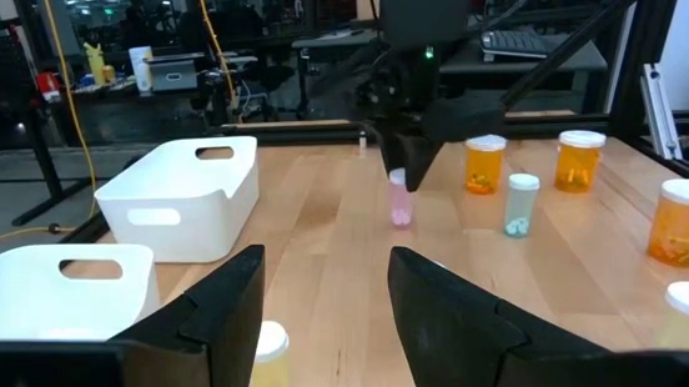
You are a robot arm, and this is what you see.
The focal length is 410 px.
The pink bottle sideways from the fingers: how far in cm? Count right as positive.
11.0
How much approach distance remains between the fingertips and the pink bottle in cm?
32.7
